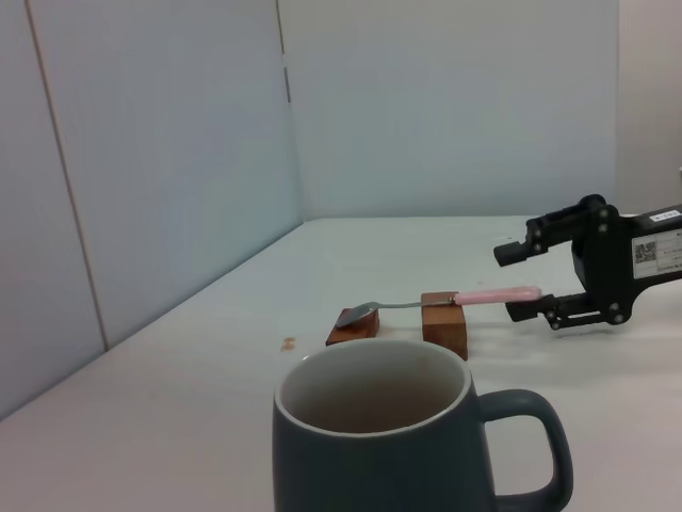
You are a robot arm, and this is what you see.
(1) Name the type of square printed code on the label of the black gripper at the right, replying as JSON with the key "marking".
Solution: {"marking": "QR code"}
(2) Tell me the distance from the viewpoint to the surface at (108, 483). [mm] Tell me briefly.
Solution: About 391mm.
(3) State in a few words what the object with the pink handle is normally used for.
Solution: stirring or scooping food
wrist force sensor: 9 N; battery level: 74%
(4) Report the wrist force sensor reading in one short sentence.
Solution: The wrist force sensor reads 9 N.
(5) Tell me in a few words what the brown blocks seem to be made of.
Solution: wood
